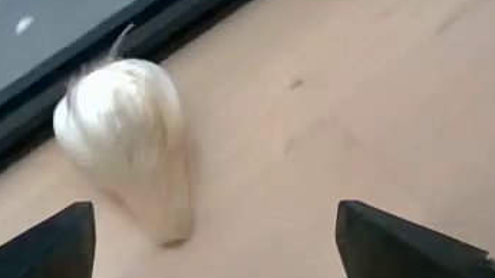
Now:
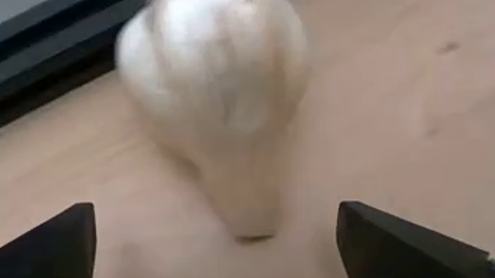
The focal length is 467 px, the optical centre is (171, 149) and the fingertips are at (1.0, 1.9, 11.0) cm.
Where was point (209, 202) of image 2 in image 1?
[135, 221]
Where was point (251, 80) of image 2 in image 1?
[143, 135]
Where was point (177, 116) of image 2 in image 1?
[99, 165]
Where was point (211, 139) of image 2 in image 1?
[125, 178]
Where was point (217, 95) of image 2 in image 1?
[121, 148]
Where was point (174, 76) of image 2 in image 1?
[91, 139]
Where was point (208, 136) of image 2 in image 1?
[123, 177]
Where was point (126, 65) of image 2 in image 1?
[60, 134]
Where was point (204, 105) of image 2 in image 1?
[114, 156]
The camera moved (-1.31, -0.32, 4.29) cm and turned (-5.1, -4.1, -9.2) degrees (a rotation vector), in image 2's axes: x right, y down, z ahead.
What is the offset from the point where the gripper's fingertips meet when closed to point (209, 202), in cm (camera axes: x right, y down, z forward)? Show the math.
Same point in image 1: (135, 221)
Lens distortion: small
Corrected for the turn = (135, 221) rotated by (5.1, 4.1, 9.2) degrees = (161, 175)
Disparity in x = 161 - 209 = -48 px
Pixels from centre = 161 - 171 = -10 px
Depth = (focal length * move right - pixels from centre * move ahead) / disparity = (467 * (-1.31) - (-10) * 4.29) / (-48) = (-611.77 - (-42.9)) / (-48) = -568.87 / (-48) = 11.9 cm
Right of the camera = (x - centre x) * depth / focal length = (209 - 171) * 11.9 / 467 = 1.0 cm
Down from the camera = (y - centre y) * depth / focal length = (202 - 149) * 11.9 / 467 = 1.4 cm
Offset = (right, down, depth) - fingertips = (1.0, 1.4, 11.9) - (1.0, 1.9, 11.0) = (0.0, -0.5, 0.9) cm
Between the fingers? maybe
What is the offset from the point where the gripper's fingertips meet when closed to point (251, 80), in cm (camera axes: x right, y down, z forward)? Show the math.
Same point in image 1: (143, 135)
Lens distortion: small
Corrected for the turn = (143, 135) rotated by (5.1, 4.1, 9.2) degrees = (182, 92)
Disparity in x = 182 - 251 = -69 px
Pixels from centre = 182 - 171 = 11 px
Depth = (focal length * move right - pixels from centre * move ahead) / disparity = (467 * (-1.31) - 11 * 4.29) / (-69) = (-611.77 - 47.19) / (-69) = -658.96 / (-69) = 9.6 cm
Right of the camera = (x - centre x) * depth / focal length = (251 - 171) * 9.6 / 467 = 1.6 cm
Down from the camera = (y - centre y) * depth / focal length = (80 - 149) * 9.6 / 467 = -1.4 cm
Offset = (right, down, depth) - fingertips = (1.6, -1.4, 9.6) - (1.0, 1.9, 11.0) = (0.6, -3.3, -1.4) cm
Between the fingers? no
